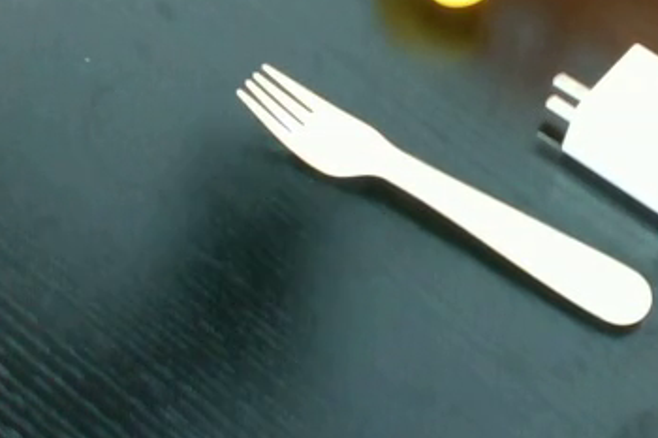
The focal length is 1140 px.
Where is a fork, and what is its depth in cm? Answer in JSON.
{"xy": [331, 141], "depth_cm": 40.9}
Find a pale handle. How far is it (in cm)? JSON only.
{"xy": [608, 288], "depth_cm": 39.6}
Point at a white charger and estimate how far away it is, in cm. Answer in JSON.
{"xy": [649, 128], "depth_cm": 40.8}
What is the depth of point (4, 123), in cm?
39.3
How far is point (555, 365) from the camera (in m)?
0.379
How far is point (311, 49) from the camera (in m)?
0.436
